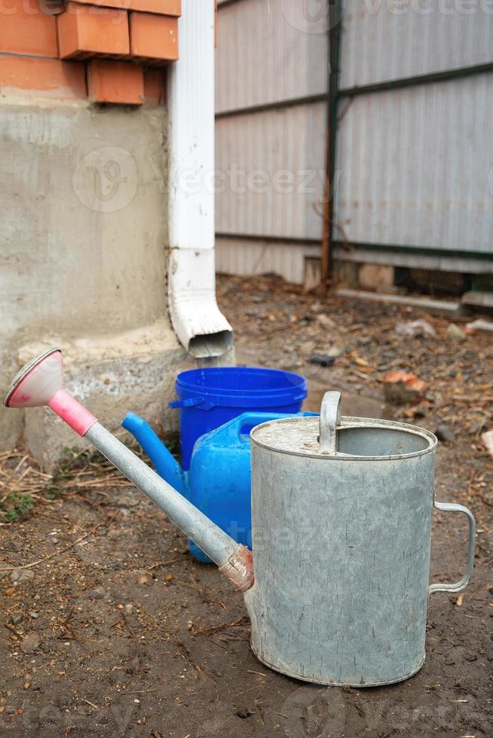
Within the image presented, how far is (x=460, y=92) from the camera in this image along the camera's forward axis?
569 cm

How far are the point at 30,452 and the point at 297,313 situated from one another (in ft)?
12.9

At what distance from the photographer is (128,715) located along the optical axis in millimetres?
1665

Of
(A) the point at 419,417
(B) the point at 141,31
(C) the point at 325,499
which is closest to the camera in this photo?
(C) the point at 325,499

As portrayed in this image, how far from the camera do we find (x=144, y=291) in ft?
10.0

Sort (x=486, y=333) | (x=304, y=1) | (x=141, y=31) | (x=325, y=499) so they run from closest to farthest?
(x=325, y=499) → (x=141, y=31) → (x=486, y=333) → (x=304, y=1)

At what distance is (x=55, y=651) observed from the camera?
1890 millimetres

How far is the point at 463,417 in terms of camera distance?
12.8ft

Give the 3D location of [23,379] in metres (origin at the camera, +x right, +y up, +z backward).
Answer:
(-0.53, -0.02, -1.70)

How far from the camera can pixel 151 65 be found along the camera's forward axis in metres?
2.87

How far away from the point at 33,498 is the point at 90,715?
3.60 feet

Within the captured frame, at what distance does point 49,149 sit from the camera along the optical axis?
2738 mm

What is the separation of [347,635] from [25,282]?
6.01 ft

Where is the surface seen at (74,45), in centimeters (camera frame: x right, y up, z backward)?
(-62, 117, -258)

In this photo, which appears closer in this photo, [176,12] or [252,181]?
[176,12]

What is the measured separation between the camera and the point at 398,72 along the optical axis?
20.4 ft

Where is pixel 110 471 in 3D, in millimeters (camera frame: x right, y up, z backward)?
(-551, -414, -2885)

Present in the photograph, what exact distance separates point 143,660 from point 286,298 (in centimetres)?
550

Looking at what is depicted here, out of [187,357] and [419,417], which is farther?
[419,417]

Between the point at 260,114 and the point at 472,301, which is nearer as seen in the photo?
the point at 472,301

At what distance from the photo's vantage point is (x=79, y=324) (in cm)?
292

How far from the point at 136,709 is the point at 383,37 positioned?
20.0 ft

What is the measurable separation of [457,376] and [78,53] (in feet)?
9.97
